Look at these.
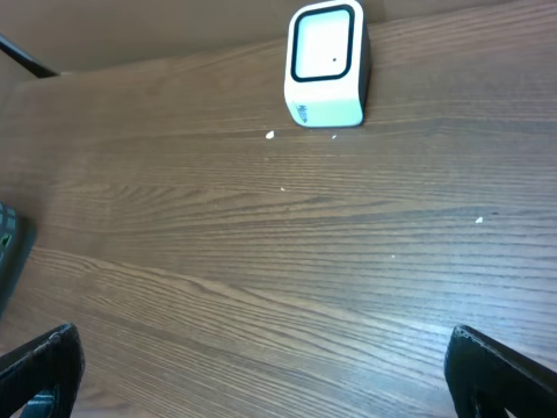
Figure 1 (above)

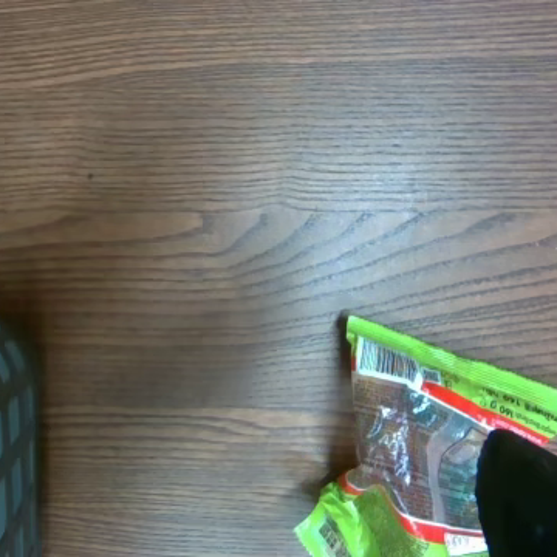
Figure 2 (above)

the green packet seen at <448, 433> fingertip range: 9 inches
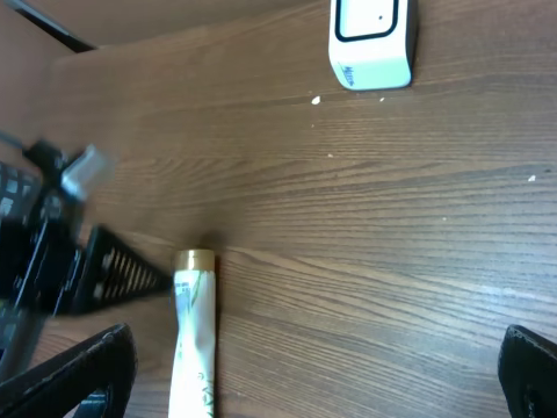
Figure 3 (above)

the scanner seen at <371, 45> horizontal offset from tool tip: right: 2 inches
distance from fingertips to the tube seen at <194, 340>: 15 inches
